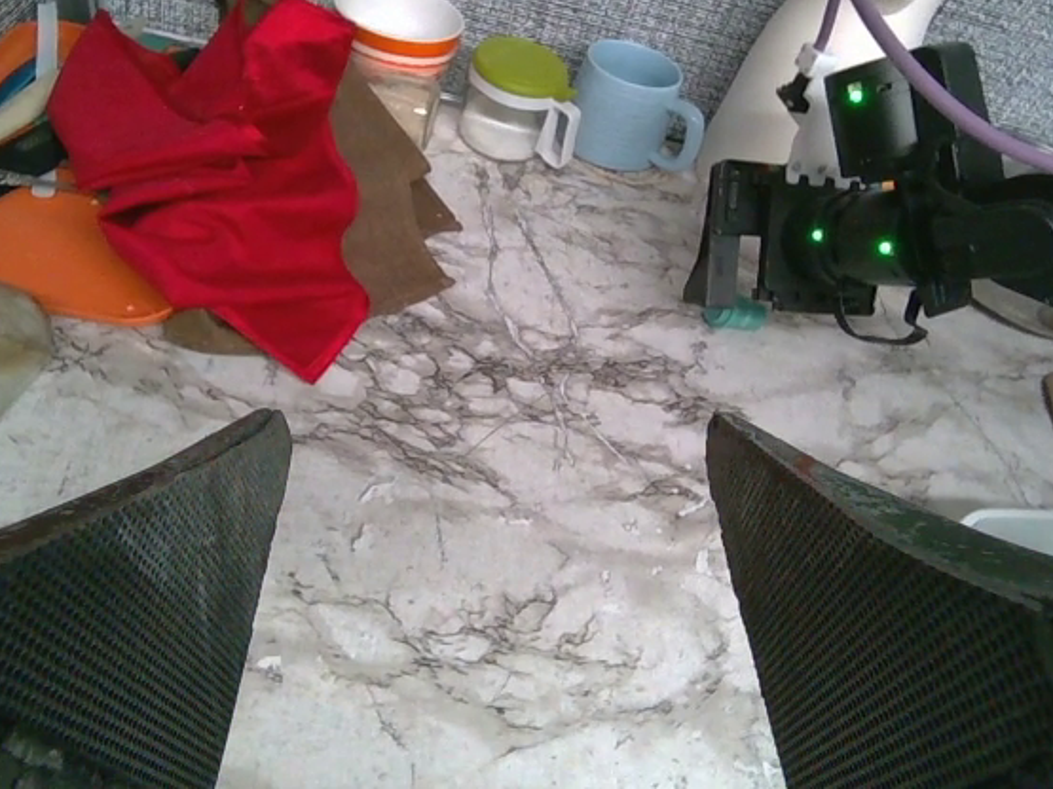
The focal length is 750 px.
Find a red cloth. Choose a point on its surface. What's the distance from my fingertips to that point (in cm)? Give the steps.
Where the fingertips would meet: pixel (470, 426), depth ≈ 15.0 cm
Red cloth: pixel (219, 164), depth ≈ 50.0 cm
Forward = object depth − fingertip depth = 50.0 − 15.0 = 35.0 cm
Right of the fingertips ≈ -18.5 cm
Down from the fingertips ≈ -13.5 cm
Distance = √(forward² + right² + down²) = √(35.0² + (-18.5)² + (-13.5)²) = 41.8 cm
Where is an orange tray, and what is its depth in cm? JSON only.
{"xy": [44, 247], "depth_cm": 48.1}
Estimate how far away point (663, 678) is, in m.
0.403
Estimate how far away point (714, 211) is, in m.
0.500
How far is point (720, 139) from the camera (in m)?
0.692
